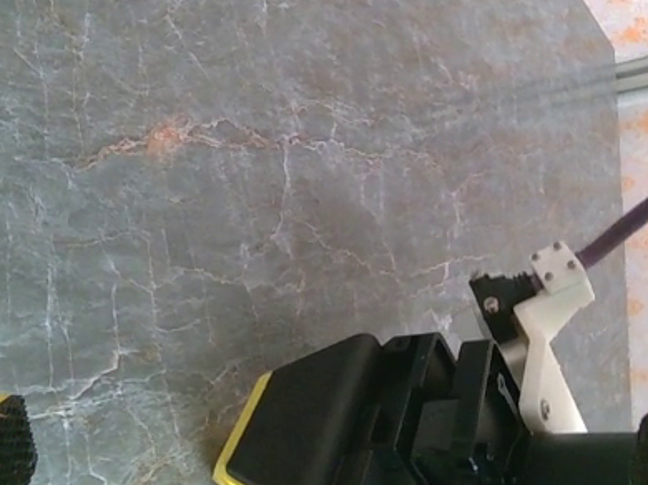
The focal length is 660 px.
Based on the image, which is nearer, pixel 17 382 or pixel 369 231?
pixel 17 382

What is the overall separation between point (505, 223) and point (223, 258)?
0.833 feet

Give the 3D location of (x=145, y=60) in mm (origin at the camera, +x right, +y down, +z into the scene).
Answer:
(-61, -62, 218)

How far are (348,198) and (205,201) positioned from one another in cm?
8.7

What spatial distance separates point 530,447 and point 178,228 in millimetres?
130

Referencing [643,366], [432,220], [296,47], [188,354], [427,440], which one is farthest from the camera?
[643,366]

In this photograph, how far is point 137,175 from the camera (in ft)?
0.698

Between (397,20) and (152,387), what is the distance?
0.238m

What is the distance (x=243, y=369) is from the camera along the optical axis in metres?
0.244

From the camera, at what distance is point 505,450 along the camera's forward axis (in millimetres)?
185

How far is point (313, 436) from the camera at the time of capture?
0.606 ft

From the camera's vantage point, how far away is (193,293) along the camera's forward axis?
8.97 inches

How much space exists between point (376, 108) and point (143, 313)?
168 mm

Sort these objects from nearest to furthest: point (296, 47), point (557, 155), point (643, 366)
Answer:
point (296, 47) → point (557, 155) → point (643, 366)

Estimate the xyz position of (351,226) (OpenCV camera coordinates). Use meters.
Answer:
(0.013, -0.008, 0.302)

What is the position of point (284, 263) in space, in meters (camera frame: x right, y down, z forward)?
(-0.016, 0.008, 0.265)

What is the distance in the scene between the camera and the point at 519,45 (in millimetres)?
490

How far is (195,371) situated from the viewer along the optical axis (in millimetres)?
226

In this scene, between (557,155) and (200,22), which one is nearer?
(200,22)

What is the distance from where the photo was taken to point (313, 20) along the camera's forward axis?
0.292 meters

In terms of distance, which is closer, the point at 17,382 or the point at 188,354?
the point at 17,382

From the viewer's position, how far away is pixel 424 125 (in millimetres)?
364

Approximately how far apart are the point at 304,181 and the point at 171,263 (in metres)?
0.079
